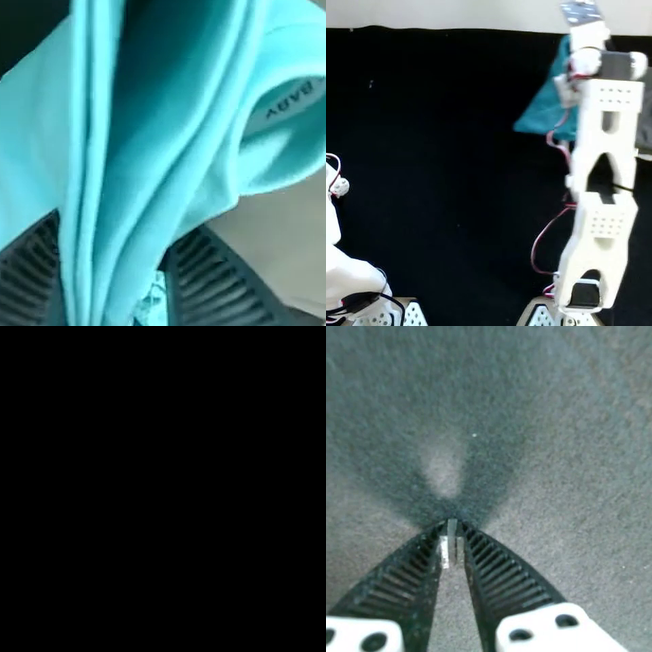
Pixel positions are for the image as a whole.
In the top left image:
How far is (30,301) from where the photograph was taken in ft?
0.313

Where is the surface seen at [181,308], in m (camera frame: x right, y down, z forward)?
(0.004, 0.028, 0.093)

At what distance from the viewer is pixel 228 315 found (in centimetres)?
9.1

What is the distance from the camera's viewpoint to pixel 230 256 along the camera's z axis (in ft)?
0.349

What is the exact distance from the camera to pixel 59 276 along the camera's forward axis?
0.105 meters

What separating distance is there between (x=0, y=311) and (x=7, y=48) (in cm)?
18.5

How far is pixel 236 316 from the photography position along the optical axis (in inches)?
3.58

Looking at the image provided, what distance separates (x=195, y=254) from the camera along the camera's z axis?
0.107 m

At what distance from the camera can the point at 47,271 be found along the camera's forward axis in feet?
0.340

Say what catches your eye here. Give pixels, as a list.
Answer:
- teal shirt [159, 112]

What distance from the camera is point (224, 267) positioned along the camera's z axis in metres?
0.103

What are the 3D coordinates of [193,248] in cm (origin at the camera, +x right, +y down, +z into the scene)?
(0.7, 1.9, 10.9)

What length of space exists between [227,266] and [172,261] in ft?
0.039
